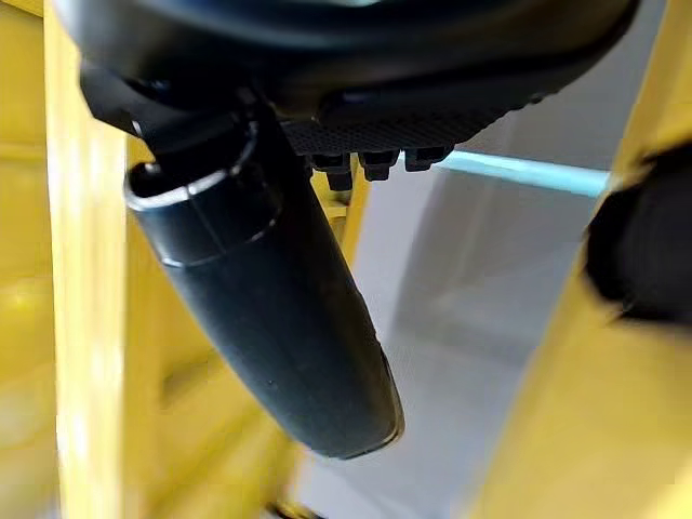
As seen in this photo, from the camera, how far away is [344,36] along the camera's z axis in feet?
0.139

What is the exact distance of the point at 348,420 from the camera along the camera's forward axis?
0.081 metres

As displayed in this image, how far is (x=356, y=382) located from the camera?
3.04 inches

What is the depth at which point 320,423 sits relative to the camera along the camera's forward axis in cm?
7.9

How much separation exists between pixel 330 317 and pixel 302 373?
0.046 feet

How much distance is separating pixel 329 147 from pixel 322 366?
4.9 cm

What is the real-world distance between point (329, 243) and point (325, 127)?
0.91 inches

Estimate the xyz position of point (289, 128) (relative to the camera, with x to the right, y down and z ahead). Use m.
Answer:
(-0.012, -0.029, 0.069)

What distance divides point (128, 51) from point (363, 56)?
32mm

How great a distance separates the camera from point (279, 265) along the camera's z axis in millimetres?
58

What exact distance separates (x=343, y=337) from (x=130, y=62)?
5.9 centimetres

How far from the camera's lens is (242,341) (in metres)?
0.065

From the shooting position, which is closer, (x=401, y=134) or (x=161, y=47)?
(x=161, y=47)

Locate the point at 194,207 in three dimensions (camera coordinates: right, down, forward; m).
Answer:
(-0.023, -0.009, 0.050)

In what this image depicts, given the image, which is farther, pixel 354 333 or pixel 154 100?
pixel 354 333

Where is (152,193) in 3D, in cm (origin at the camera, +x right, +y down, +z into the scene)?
(-3.3, -1.3, 5.6)

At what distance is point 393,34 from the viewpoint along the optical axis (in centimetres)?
4.2

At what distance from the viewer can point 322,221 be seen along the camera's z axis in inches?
2.60

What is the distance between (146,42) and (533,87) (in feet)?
0.185

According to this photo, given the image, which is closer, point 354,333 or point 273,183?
point 273,183

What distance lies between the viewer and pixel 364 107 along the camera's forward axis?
5.5cm
